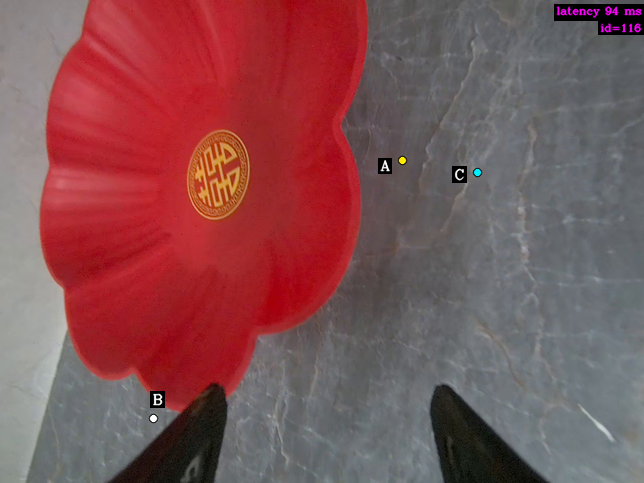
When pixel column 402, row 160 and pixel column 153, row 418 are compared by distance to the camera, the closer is pixel column 402, row 160.
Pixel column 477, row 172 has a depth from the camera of 12.6 cm.
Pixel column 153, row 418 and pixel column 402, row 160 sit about 26.3 cm from each other.
